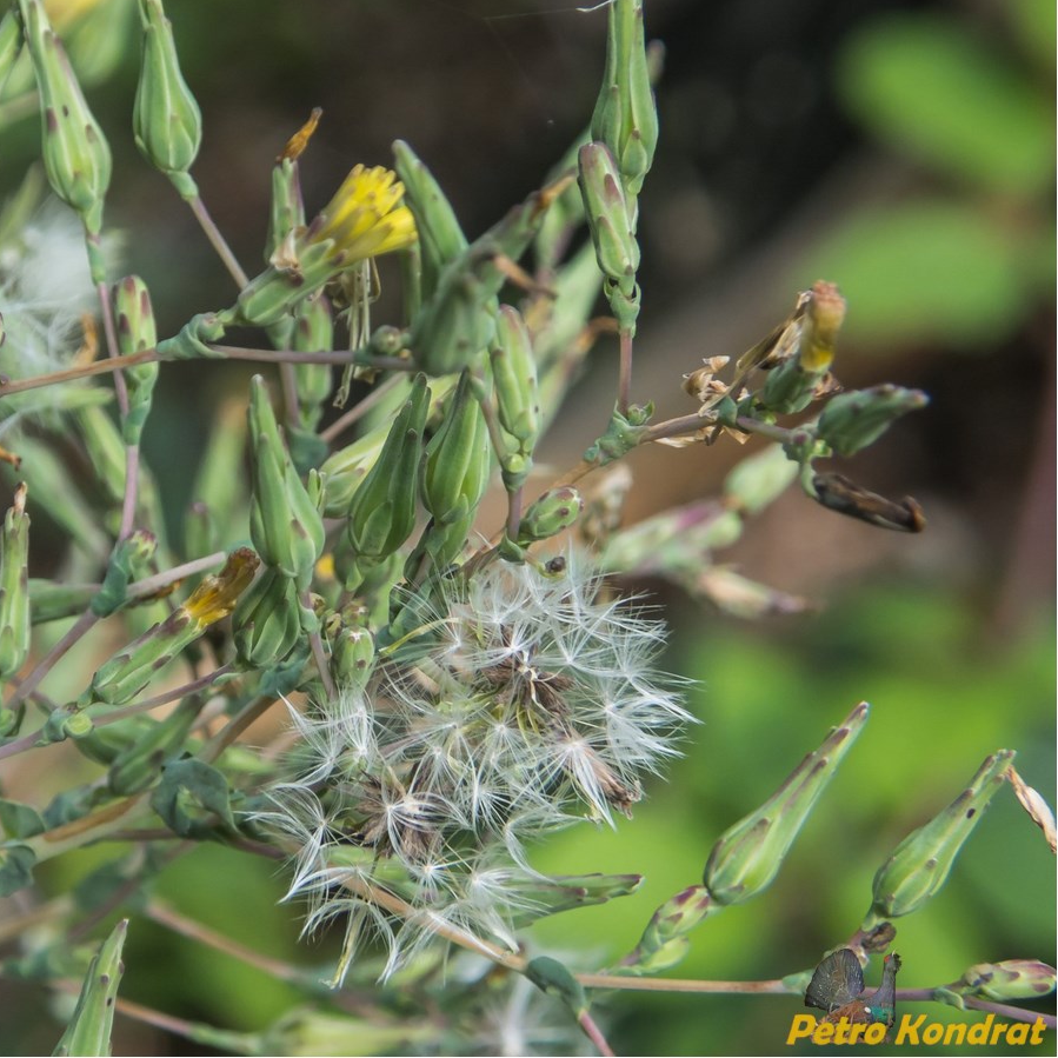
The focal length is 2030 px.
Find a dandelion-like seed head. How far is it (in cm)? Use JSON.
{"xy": [476, 756], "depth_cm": 11.5}
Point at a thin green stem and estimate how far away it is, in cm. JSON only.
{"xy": [40, 738], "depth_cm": 11.5}
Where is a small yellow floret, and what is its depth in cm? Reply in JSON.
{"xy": [367, 217], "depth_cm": 11.5}
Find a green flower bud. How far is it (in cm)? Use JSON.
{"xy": [66, 118], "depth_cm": 12.2}
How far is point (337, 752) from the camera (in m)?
0.115
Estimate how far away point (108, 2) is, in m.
0.159
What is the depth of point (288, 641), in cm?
11.3
